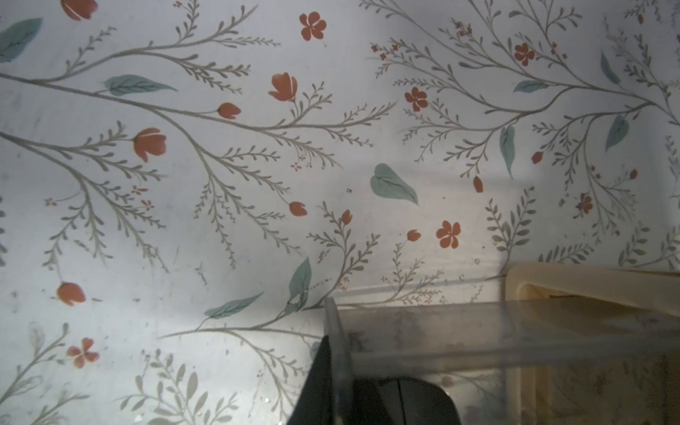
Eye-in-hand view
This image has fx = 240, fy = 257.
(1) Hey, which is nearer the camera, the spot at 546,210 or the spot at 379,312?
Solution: the spot at 379,312
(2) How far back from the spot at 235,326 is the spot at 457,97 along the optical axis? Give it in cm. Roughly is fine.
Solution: approx. 3 centimetres
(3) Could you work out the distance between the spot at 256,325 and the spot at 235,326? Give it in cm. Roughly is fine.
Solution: approx. 1 centimetre
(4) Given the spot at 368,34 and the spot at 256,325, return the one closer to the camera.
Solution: the spot at 256,325
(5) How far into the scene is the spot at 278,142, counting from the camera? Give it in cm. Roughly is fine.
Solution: approx. 13 centimetres
